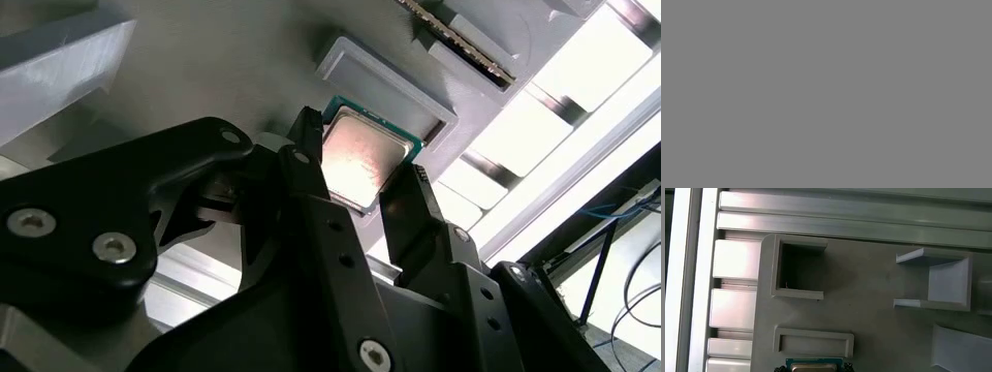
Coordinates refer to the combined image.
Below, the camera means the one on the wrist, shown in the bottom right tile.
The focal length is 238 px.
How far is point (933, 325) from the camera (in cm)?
18.9
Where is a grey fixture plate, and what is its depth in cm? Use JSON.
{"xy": [878, 341], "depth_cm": 18.7}
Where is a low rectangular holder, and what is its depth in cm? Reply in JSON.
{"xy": [813, 342], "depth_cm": 17.7}
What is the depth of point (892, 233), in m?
0.196
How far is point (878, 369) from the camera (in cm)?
18.6
